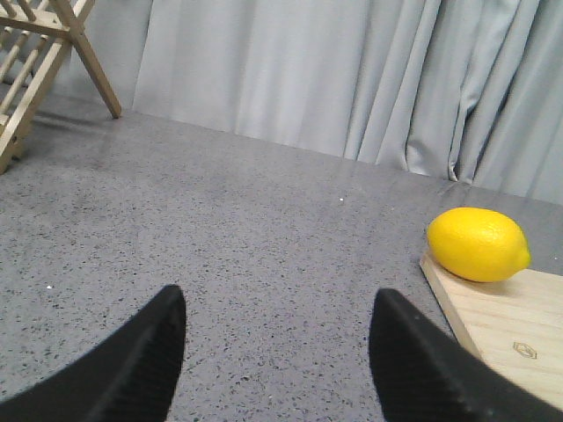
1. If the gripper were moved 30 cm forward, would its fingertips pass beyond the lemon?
yes
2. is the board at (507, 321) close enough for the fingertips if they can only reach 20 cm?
no
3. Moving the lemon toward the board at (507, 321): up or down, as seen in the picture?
down
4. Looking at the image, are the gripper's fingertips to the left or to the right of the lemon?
left
